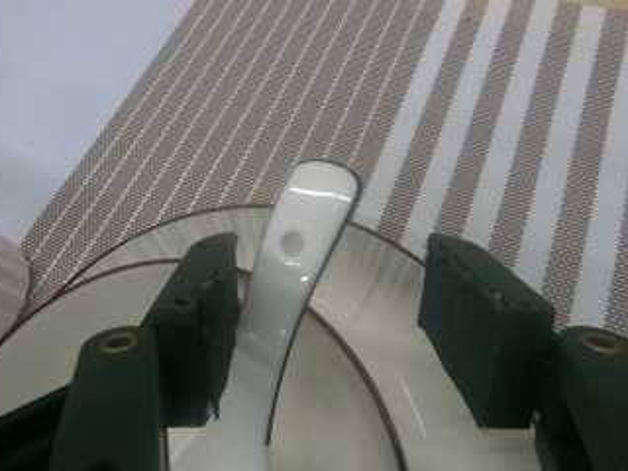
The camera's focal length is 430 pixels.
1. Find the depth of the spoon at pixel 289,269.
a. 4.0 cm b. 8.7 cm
b
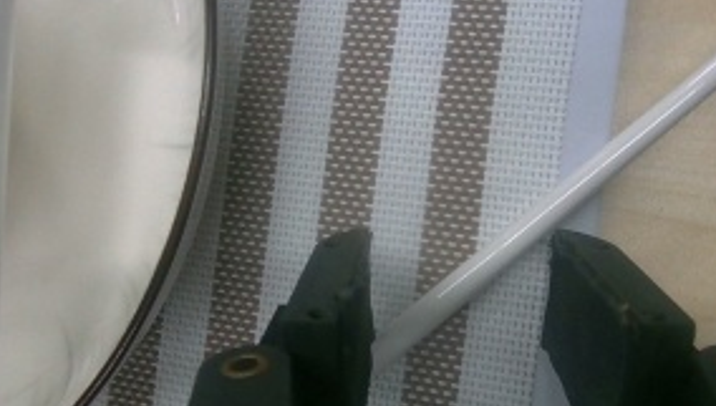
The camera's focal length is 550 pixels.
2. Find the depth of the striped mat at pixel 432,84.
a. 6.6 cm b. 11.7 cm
b
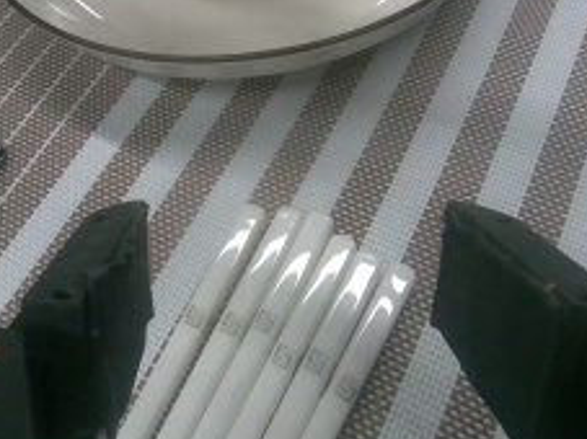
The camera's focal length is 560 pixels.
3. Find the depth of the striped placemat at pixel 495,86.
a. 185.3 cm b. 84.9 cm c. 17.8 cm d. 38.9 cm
c
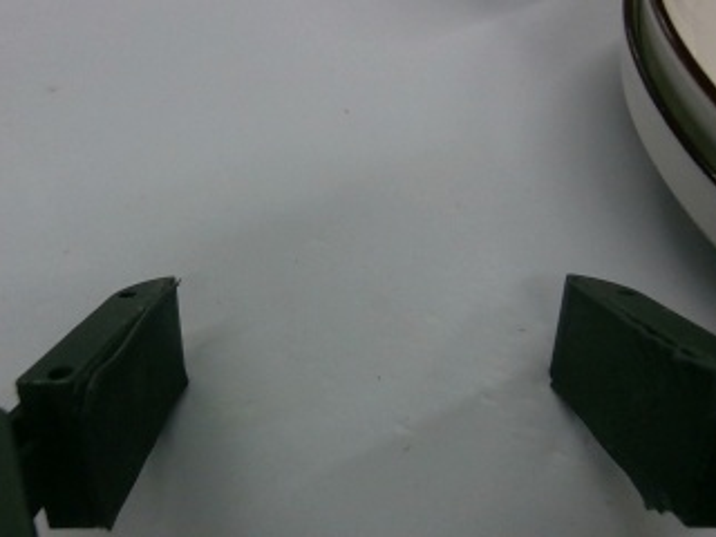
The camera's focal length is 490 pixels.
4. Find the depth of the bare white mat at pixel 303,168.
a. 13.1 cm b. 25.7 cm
a
